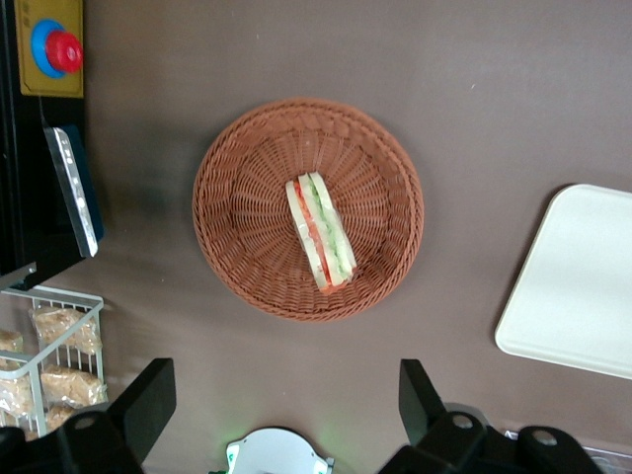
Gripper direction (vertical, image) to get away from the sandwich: down.
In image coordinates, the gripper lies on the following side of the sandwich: left.
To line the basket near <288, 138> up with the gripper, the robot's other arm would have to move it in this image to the right.
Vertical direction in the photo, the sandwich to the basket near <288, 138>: up.
